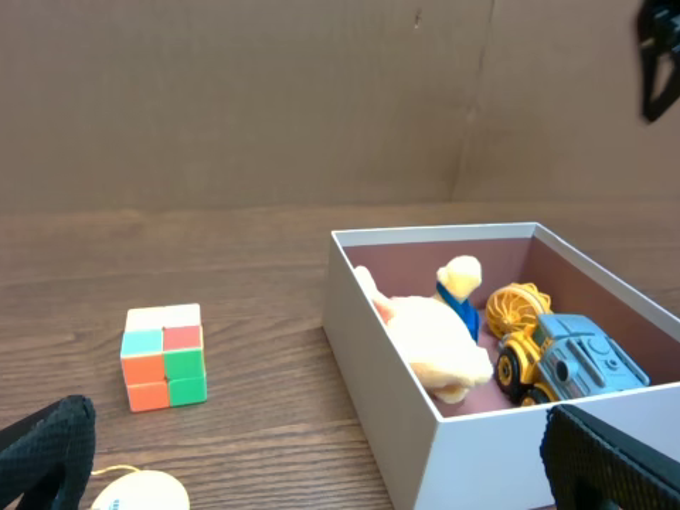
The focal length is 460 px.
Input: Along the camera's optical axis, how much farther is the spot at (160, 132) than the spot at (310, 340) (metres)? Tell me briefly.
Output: Approximately 0.155m.
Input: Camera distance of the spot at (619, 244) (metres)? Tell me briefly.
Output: Somewhere near 0.608m.
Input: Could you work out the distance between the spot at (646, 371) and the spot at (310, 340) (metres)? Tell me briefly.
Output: It comes to 0.241m.
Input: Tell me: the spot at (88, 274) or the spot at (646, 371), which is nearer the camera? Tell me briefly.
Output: The spot at (646, 371) is in front.
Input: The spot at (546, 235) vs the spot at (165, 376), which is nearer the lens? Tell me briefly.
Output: The spot at (165, 376) is nearer.
